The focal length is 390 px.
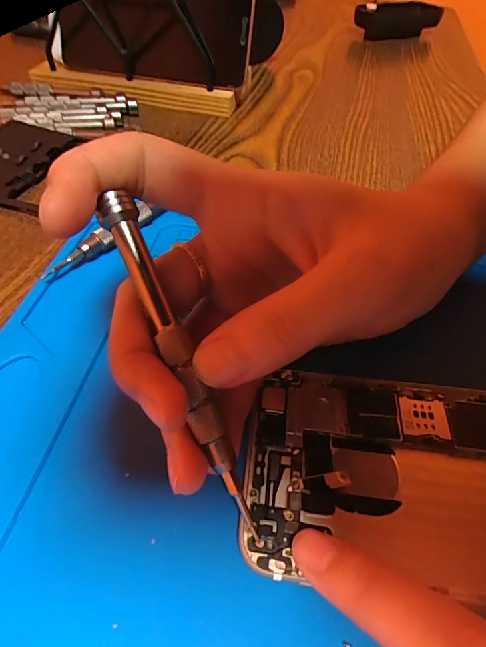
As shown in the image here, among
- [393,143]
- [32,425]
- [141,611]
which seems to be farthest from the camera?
[393,143]

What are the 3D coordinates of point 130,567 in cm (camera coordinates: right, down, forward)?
(-3.1, 6.8, 10.8)

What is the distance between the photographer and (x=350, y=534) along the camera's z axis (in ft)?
0.377

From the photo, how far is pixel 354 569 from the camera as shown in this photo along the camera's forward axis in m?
0.095

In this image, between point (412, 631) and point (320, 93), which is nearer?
point (412, 631)

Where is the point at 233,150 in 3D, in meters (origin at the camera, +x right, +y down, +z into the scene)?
(-0.006, -0.121, 0.271)

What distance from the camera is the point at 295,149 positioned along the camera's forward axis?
0.275 metres

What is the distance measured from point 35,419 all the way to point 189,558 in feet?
0.232

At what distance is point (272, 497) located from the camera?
121 millimetres

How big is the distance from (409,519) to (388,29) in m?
0.572

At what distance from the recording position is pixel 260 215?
0.111 metres

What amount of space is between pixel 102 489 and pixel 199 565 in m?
0.037

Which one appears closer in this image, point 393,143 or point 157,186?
point 157,186

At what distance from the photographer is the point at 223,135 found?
28.9 centimetres

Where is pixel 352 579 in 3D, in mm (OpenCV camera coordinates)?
(26, 62, 94)

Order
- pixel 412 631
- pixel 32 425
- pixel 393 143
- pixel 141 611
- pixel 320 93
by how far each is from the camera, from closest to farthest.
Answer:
pixel 412 631
pixel 141 611
pixel 32 425
pixel 393 143
pixel 320 93

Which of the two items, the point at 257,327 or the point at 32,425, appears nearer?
the point at 257,327

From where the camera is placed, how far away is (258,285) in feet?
0.435

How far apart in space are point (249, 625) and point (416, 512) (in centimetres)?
5.8

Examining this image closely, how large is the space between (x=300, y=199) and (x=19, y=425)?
11.9 centimetres

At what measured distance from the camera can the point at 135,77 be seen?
30.9 cm

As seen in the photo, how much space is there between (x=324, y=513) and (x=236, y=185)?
0.332ft

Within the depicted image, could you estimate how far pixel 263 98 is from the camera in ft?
1.108
